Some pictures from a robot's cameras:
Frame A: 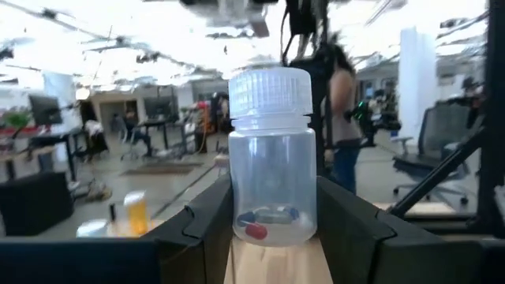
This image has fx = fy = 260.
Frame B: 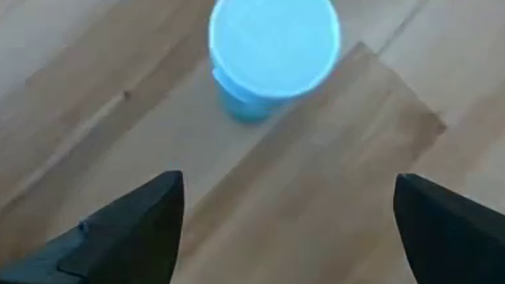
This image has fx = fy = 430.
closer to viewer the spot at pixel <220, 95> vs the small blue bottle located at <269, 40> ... The small blue bottle located at <269, 40>.
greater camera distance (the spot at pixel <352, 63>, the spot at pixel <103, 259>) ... The spot at pixel <352, 63>.
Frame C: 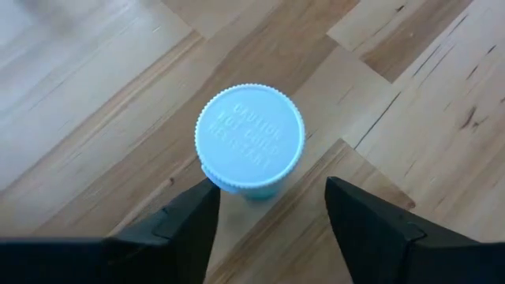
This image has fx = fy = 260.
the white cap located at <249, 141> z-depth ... 2.3 in.
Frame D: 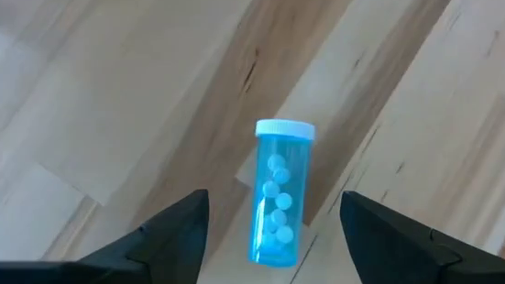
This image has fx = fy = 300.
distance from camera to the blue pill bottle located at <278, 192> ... 5.3 in.
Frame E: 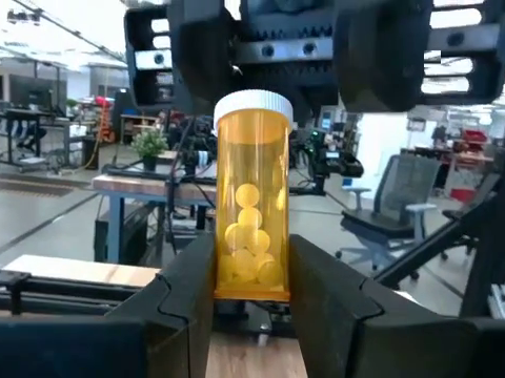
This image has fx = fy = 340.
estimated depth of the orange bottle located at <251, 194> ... 4.0 in.
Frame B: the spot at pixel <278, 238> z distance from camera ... 5.8 in.
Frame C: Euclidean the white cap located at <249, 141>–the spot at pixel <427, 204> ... 4.1 in.
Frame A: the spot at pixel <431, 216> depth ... 24.2 in.
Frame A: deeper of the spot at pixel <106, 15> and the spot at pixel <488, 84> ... The spot at pixel <106, 15>.
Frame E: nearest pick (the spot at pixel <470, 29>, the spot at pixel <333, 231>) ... The spot at pixel <470, 29>.
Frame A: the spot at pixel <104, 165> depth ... 203.7 in.
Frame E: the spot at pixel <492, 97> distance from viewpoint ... 6.9 in.
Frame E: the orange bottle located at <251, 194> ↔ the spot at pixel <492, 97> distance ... 5.8 in.
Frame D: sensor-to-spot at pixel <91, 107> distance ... 5.9 in.
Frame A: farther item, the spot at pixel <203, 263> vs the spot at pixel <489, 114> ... The spot at pixel <489, 114>.
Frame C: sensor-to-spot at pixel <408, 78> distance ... 5.2 in.
